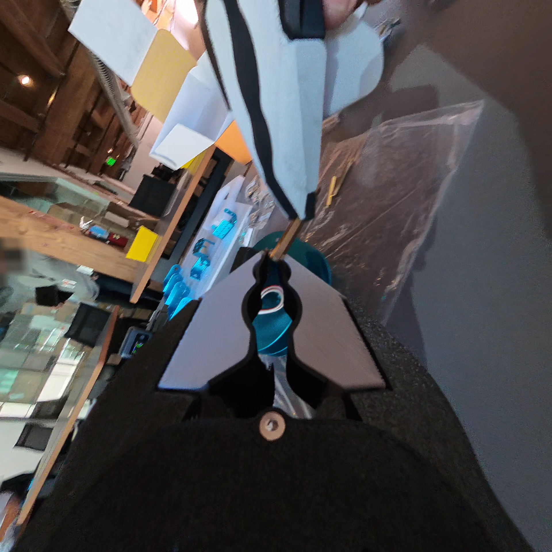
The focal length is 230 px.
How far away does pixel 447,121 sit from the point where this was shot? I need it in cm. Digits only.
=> 18.8
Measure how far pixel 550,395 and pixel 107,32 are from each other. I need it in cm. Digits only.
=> 149.4
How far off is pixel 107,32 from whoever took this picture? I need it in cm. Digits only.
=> 89.8
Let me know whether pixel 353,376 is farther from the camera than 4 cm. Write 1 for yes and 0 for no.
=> 1
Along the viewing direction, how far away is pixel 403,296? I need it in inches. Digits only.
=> 6.4
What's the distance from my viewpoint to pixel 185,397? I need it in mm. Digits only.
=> 61
